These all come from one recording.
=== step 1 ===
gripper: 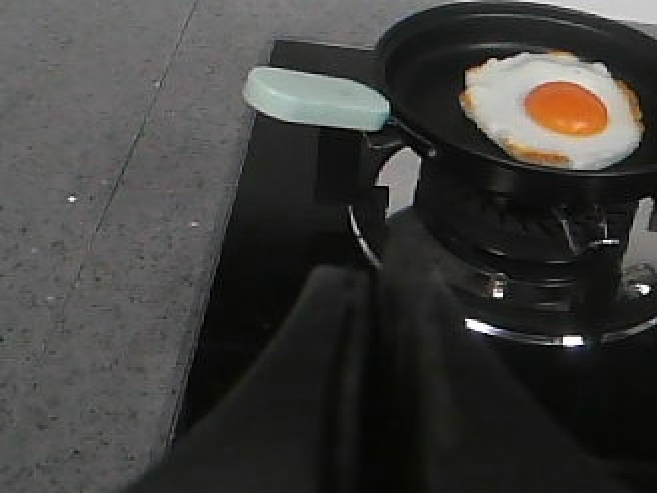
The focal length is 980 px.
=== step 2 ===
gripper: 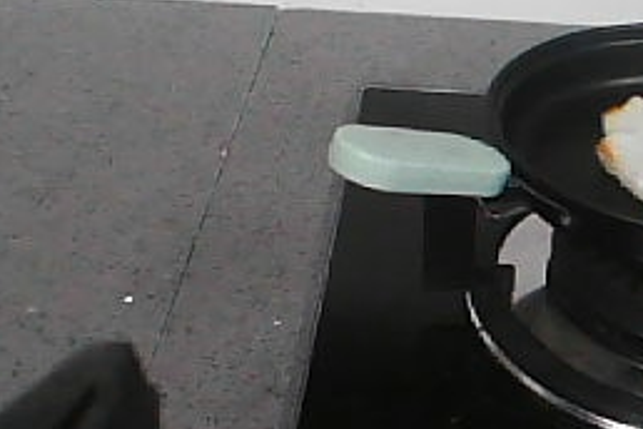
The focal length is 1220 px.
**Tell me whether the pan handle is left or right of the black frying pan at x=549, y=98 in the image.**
left

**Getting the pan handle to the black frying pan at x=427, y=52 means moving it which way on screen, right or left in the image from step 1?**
right

